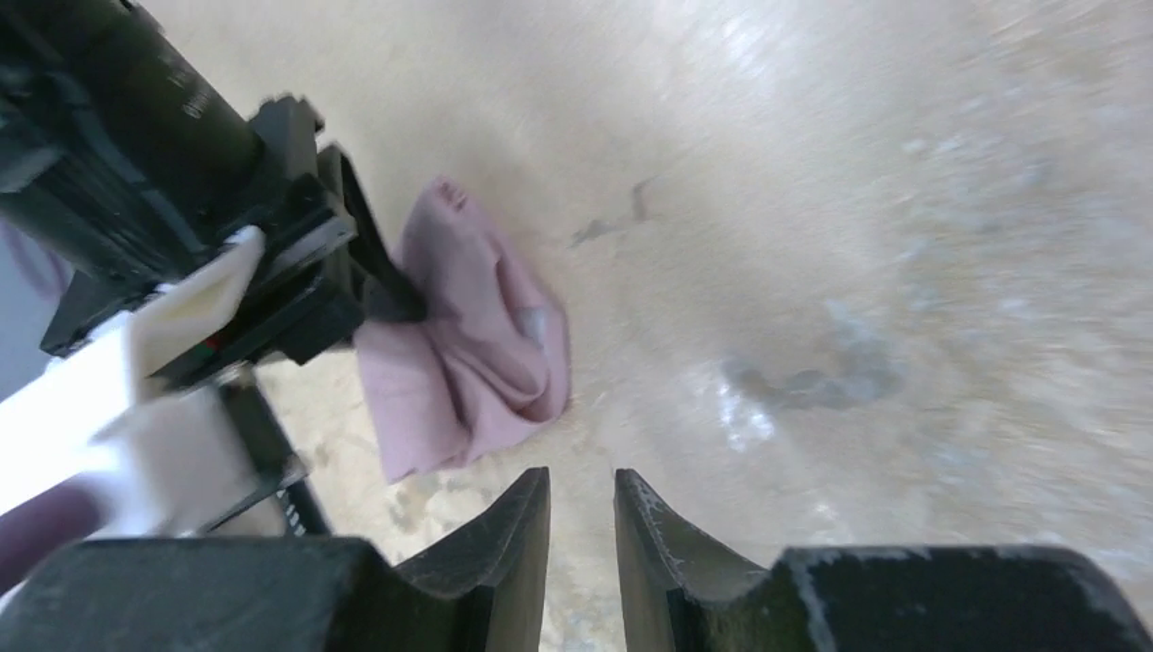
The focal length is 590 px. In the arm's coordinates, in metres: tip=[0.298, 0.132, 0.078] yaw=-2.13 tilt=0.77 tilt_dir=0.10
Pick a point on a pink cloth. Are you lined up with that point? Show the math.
Pink cloth: at (467, 370)
Spot straight below the gripper: (685, 407)
Gap right in the image ~ -0.086 m
Gap up in the image ~ 0.007 m
Image right, in the arm's axes = (cos(yaw), sin(yaw)) = (cos(-2.13), sin(-2.13)) = (-0.531, -0.848)
Image up, in the arm's axes = (-sin(yaw), cos(yaw)) = (0.848, -0.531)
Move = gap right * image right + gap up * image up = -0.086 * (-0.531, -0.848) + 0.007 * (0.848, -0.531) = (0.052, 0.069) m
Goal = tip + move = (0.298, 0.132) + (0.052, 0.069) = (0.350, 0.201) m
Distance to move = sqrt(0.052**2 + 0.069**2) = 0.086 m
Lined up (within 0.02 m)? 0.086 >= 0.02, so no
